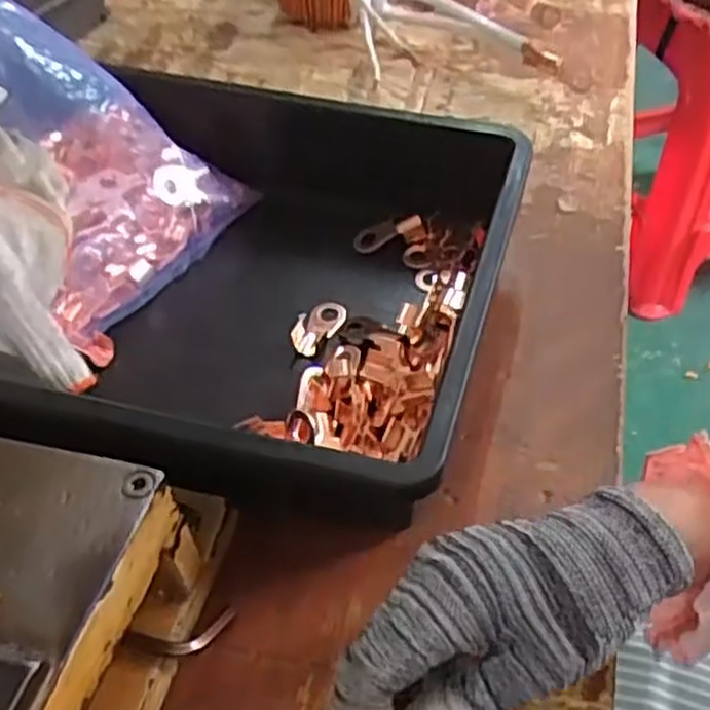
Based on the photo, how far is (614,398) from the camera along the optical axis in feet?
1.324

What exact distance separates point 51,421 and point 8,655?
0.120 metres

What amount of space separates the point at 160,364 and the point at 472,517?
188 millimetres

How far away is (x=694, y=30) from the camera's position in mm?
1112

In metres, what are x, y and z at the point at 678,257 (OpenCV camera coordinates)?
(0.534, -0.155, 1.281)

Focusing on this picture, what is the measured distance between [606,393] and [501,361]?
0.059 meters

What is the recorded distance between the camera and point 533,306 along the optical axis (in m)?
0.457

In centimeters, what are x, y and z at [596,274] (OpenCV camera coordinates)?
(14.6, -4.6, 47.1)

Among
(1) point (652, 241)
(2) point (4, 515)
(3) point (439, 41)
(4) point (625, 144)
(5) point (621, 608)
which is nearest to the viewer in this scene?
(5) point (621, 608)

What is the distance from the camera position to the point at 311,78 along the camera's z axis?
24.41 inches

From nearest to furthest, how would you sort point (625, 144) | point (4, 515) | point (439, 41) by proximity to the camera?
point (4, 515) < point (625, 144) < point (439, 41)

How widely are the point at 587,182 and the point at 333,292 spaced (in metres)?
0.188

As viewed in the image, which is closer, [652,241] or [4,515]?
[4,515]

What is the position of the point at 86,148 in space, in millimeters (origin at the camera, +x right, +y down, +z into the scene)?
(-150, -114, 498)

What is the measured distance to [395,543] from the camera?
356mm

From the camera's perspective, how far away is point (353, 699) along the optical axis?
0.795 feet

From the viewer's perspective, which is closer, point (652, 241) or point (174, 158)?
point (174, 158)

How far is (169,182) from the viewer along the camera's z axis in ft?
1.544

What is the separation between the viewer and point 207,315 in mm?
465

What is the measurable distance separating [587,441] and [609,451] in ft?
0.041

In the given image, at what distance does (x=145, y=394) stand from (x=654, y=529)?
271 mm

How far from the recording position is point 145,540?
0.928ft

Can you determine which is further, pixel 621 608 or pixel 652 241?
pixel 652 241
